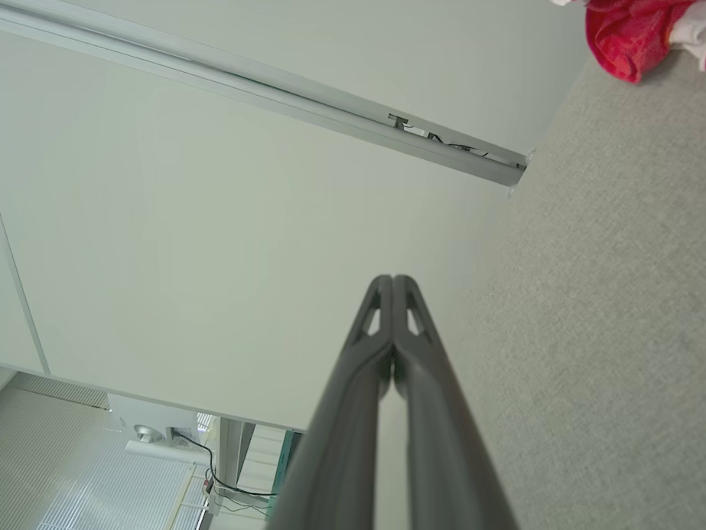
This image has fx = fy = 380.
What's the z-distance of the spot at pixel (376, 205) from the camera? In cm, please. 73.9
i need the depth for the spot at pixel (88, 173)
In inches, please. 31.0
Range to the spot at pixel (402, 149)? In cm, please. 67.0
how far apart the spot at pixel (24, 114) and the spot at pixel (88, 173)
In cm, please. 13.8
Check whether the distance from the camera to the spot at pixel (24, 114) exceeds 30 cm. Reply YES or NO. YES.
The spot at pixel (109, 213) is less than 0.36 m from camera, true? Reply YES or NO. NO.
